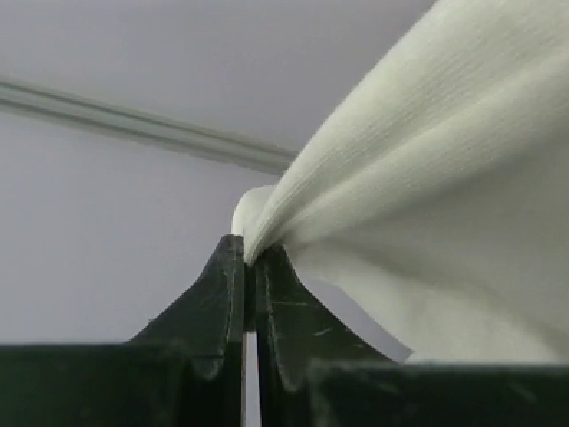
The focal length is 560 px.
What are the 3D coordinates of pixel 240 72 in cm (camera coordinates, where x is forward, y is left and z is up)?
(72.8, 5.8, 18.6)

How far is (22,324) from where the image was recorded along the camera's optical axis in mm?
484

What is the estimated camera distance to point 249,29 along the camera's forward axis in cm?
68.0

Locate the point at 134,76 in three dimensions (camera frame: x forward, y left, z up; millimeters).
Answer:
(680, 187, 170)

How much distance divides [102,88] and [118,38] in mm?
74

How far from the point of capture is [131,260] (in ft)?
1.959

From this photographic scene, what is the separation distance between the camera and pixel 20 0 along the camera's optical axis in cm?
56.1

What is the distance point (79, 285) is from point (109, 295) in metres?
0.031

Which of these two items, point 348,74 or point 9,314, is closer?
point 9,314

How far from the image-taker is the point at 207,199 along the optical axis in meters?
0.730

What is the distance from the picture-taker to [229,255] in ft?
0.408

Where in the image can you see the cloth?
(500, 117)

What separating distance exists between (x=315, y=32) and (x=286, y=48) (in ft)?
0.138

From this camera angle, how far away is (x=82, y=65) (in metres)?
0.643

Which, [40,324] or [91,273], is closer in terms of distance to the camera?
[40,324]

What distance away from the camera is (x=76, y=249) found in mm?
566

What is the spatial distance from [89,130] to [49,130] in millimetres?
53

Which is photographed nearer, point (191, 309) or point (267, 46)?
point (191, 309)
